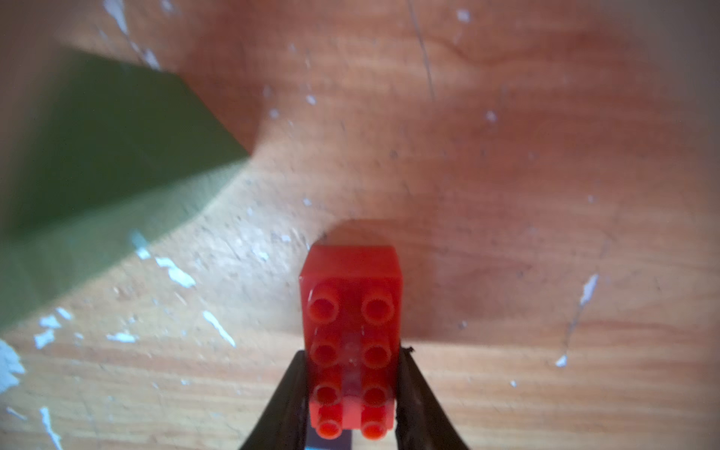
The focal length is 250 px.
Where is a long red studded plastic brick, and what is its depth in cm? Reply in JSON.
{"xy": [351, 278], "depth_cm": 7.6}
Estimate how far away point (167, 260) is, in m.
0.098
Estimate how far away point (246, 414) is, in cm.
12.3
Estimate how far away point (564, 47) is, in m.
0.072
